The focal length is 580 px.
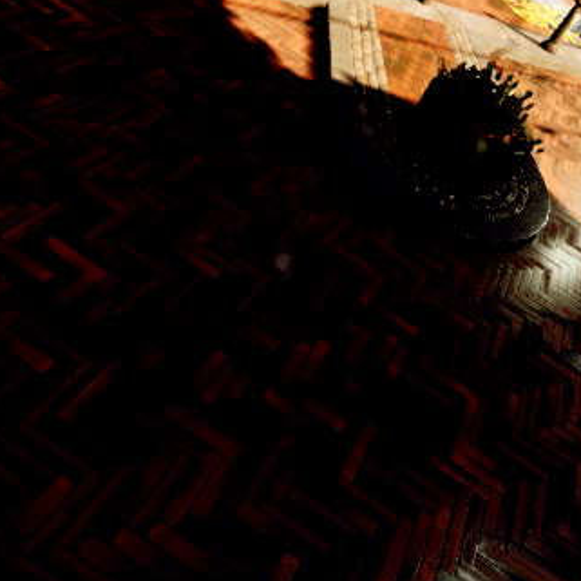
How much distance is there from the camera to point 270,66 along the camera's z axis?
5088mm

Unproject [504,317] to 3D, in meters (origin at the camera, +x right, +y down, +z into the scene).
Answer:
(1.55, 0.19, 4.04)

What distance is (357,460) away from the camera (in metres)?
3.06

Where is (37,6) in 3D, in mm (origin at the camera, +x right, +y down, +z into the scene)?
(-1875, -2168, 4492)

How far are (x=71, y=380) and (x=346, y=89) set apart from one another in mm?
3335

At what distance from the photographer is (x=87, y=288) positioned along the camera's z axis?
3.20 m

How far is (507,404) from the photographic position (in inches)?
141

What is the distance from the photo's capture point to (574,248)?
4900 mm

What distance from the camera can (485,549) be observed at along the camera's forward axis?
298 centimetres

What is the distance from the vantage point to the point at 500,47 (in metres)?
7.15

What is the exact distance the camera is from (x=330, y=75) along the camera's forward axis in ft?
16.7

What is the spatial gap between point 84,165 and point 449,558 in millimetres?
2944

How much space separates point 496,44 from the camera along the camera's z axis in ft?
23.3

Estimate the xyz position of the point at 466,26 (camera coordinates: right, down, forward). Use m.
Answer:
(2.38, -3.59, 7.15)
